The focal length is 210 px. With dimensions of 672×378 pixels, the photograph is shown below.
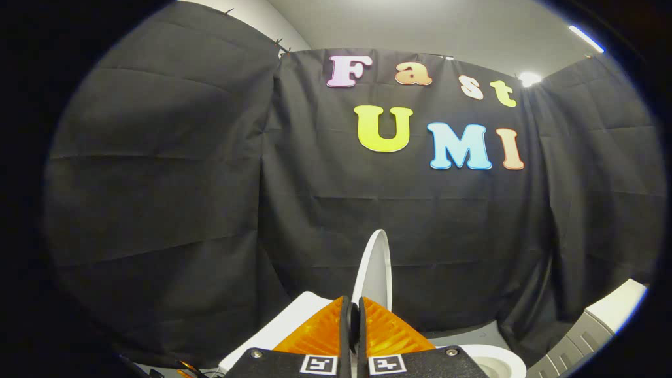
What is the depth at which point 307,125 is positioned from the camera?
114.1cm

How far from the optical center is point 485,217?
1002 mm

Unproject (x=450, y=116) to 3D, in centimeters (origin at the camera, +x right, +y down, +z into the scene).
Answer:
(69.3, -54.4, 113.2)

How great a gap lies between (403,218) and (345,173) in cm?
40.9

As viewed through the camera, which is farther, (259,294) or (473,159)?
(473,159)

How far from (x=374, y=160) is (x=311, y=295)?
846mm

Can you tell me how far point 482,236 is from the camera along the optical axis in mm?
989

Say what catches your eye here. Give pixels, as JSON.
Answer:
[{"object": "glossy bowl", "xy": [501, 367]}]

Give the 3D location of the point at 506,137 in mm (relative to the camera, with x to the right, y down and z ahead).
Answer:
(1096, -431, 1044)

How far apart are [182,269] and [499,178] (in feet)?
5.462

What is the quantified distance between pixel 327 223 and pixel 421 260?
55.2 cm

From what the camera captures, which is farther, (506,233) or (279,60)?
(279,60)

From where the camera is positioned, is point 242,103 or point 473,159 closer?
point 242,103

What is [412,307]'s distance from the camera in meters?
0.987

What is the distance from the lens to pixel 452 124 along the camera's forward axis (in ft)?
3.680

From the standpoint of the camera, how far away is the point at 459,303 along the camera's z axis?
0.946 meters

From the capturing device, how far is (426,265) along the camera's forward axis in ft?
3.320

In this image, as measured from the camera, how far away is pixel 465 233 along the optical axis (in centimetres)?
100.9
